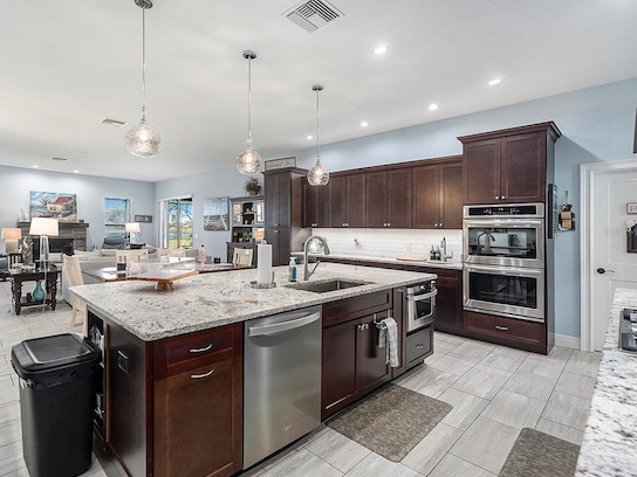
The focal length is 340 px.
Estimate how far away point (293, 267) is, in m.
2.967
